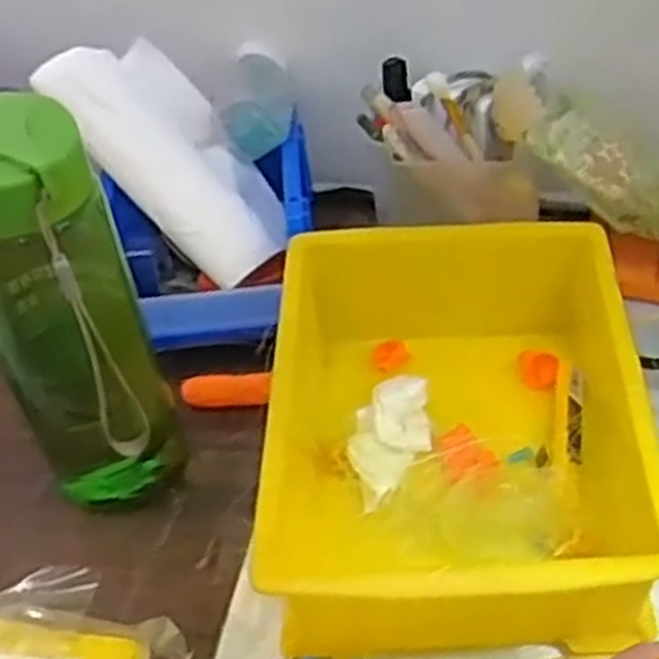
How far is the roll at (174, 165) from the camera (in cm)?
56.8
